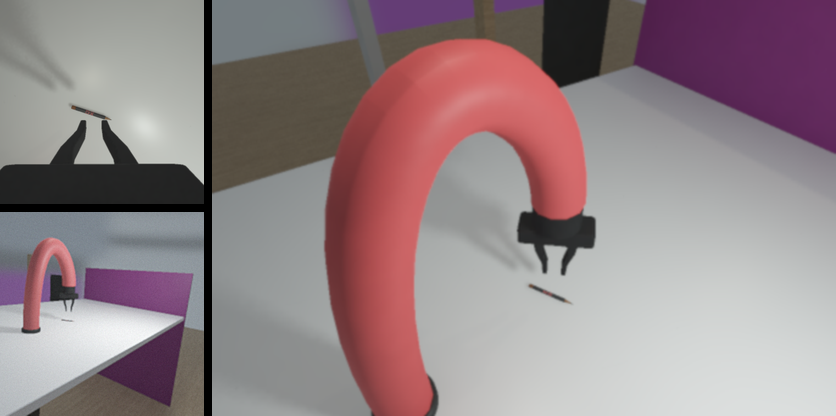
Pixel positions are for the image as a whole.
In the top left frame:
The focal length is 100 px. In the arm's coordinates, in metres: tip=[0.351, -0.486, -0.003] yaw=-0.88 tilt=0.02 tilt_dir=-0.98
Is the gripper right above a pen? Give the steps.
Pen: pixel (90, 112)
Spot straight below the gripper: (93, 109)
Gap right in the picture ≈ -0.007 m
Gap up in the picture ≈ -0.005 m
Picture right, in the arm's axes = (cos(yaw), sin(yaw)) = (cos(-0.88), sin(-0.88)) = (0.637, -0.771)
Picture up, in the arm's axes = (-sin(yaw), cos(yaw)) = (0.771, 0.637)
Move = gap right × picture right + gap up × picture up = -0.007 × (0.637, -0.771) + (-0.005) × (0.771, 0.637) = (-0.008, 0.002) m
Target = tip + move = (0.351, -0.486) + (-0.008, 0.002) = (0.343, -0.484) m
Length of the move = √((-0.008)² + 0.002²) = 0.008 m
Lined up (within 0.02 m)? 0.008 < 0.02, so yes
